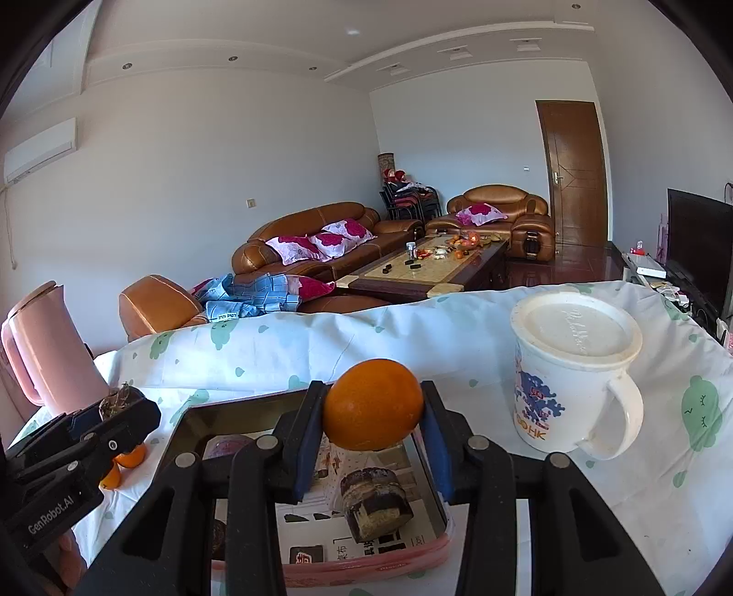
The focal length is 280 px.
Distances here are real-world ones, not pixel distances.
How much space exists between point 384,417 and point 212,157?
303.3 cm

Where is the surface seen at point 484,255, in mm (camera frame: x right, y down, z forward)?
(764, -404, 1737)

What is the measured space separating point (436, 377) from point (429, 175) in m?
4.324

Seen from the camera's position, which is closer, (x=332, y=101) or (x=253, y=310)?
(x=253, y=310)

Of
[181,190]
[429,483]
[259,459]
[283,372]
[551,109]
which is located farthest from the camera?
[551,109]

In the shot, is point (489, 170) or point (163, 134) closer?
point (163, 134)

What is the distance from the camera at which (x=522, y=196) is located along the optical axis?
2.991 m

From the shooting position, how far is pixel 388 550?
4.91 inches

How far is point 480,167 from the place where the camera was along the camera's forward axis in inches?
134.33

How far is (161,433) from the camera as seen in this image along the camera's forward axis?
0.246m

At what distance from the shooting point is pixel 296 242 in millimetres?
2397

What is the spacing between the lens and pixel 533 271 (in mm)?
2558

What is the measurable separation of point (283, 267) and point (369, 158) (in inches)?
110.97

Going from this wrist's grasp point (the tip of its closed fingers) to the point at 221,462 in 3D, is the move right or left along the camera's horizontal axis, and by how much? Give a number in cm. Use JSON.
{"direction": "left", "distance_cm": 4.6}

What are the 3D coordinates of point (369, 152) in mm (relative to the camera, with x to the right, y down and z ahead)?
(6, -2577, 3917)

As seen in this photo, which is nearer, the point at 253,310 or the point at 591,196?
the point at 253,310

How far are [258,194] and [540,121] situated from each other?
12.424 ft

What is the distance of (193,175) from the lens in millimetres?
2031

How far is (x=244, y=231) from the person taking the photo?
2.595 meters

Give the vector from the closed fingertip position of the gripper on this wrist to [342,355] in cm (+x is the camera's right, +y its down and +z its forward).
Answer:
(-2.8, 0.3, 15.2)

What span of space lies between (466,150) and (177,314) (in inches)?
159.39

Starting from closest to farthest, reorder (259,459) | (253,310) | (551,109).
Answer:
(259,459)
(253,310)
(551,109)

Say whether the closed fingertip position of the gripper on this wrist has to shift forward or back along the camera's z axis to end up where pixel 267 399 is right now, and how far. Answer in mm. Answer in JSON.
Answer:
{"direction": "forward", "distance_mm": 94}

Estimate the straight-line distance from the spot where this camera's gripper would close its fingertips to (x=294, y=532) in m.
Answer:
0.124

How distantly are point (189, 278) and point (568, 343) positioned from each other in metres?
2.739

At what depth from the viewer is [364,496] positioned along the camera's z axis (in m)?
0.133

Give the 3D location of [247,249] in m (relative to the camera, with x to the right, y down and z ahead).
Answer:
(-1.143, -0.620, 2.418)
